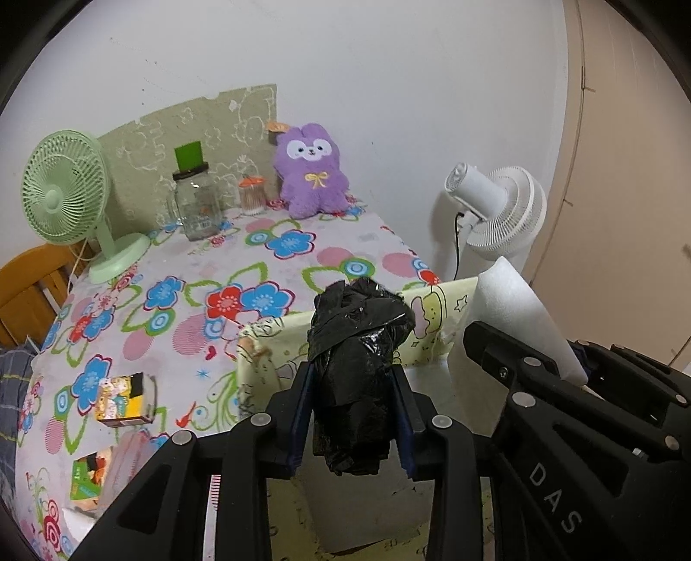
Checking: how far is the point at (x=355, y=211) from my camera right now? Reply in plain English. Around 521 millimetres.
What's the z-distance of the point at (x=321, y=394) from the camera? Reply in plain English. 103 millimetres from the camera.
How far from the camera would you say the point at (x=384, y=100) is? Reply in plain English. Approximately 505 millimetres.
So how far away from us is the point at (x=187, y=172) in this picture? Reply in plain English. It's roughly 364 millimetres from the lens.
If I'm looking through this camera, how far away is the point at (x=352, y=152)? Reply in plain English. Its depth is about 578 millimetres.
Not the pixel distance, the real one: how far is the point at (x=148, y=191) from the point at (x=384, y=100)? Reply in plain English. Just about 603 millimetres.
